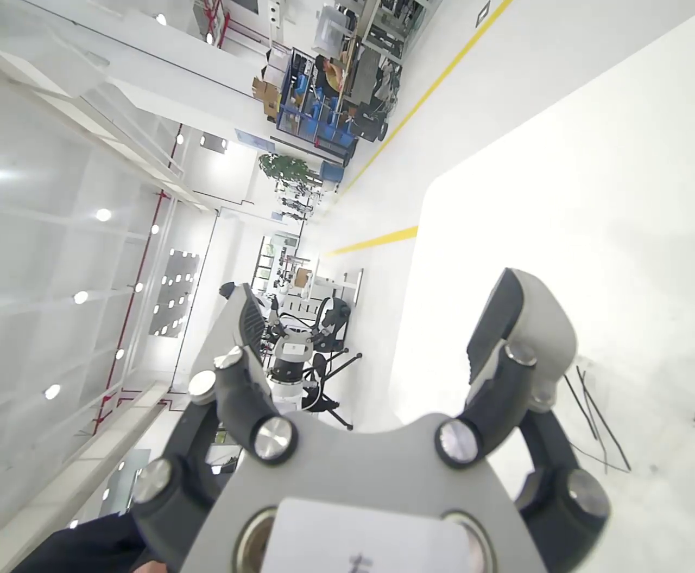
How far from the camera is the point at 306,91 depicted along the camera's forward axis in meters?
4.177

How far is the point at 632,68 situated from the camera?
279mm

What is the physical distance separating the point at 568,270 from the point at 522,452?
23.1cm

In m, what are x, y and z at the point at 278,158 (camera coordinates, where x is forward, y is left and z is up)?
(5.239, 1.954, 2.376)

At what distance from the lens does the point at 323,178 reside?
5.500 metres

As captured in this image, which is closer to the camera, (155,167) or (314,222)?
(155,167)

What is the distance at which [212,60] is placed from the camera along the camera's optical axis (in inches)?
165.37

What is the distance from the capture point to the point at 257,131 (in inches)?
179.44

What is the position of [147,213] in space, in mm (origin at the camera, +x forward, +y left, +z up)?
(5490, 5005, 1235)

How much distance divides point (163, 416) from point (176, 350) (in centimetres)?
139.7

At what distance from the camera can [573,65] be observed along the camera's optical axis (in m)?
1.081

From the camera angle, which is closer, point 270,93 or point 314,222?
point 270,93

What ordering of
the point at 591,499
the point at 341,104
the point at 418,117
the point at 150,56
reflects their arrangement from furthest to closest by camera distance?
the point at 150,56 → the point at 341,104 → the point at 418,117 → the point at 591,499

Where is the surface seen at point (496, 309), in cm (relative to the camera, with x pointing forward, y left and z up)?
(9.4, -5.0, -1.6)

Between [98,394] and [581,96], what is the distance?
807.6cm

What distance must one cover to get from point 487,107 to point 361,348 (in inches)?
90.05

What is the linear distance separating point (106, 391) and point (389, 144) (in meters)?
7.472

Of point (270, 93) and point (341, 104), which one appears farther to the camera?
point (270, 93)

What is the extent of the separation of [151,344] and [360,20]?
7440 mm

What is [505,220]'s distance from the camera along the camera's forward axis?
0.399m

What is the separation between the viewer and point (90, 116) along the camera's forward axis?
11.501ft

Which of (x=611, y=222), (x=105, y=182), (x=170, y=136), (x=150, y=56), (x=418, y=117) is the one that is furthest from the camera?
(x=170, y=136)

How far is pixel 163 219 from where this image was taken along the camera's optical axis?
5.740m
